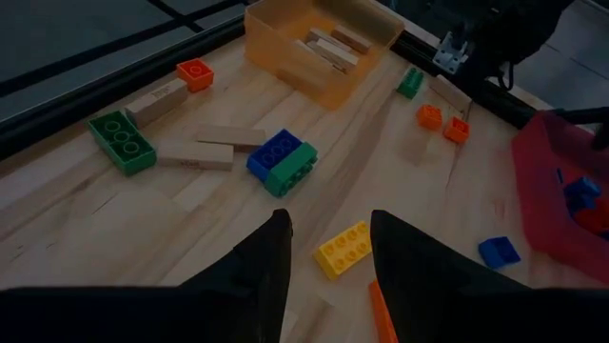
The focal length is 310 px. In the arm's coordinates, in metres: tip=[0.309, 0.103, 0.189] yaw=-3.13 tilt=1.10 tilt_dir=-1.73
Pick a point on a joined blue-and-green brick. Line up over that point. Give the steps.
Joined blue-and-green brick: pixel (283, 162)
Going straight down, the gripper lands: below the image
Offset right in the image ≈ 0.010 m
Offset up in the image ≈ 0.166 m
Image right, in the arm's axes = (cos(yaw), sin(yaw)) = (cos(-3.13), sin(-3.13)) = (-1.000, -0.012)
Image up, in the arm's axes = (-sin(yaw), cos(yaw)) = (0.012, -1.000)
Move = offset right × image right + offset up × image up = 0.010 × (-1.000, -0.012) + 0.166 × (0.012, -1.000) = (-0.008, -0.166) m
New position = tip + move = (0.309, 0.103) + (-0.008, -0.166) = (0.301, -0.063) m
Distance to move = √((-0.008)² + (-0.166)²) = 0.166 m
Lined up already (within 0.02 m)? 0.166 ≥ 0.02, so no
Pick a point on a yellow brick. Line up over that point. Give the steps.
Yellow brick: pixel (344, 250)
Going straight down, the gripper lands: below the image
Offset right in the image ≈ 0.082 m
Offset up in the image ≈ 0.085 m
Image right, in the arm's axes = (cos(yaw), sin(yaw)) = (cos(-3.13), sin(-3.13)) = (-1.000, -0.012)
Image up, in the arm's axes = (-sin(yaw), cos(yaw)) = (0.012, -1.000)
Move = offset right × image right + offset up × image up = 0.082 × (-1.000, -0.012) + 0.085 × (0.012, -1.000) = (-0.081, -0.086) m
New position = tip + move = (0.309, 0.103) + (-0.081, -0.086) = (0.228, 0.017) m
Distance to move = √((-0.081)² + (-0.086)²) = 0.118 m
Lined up already (within 0.02 m)? 0.118 ≥ 0.02, so no
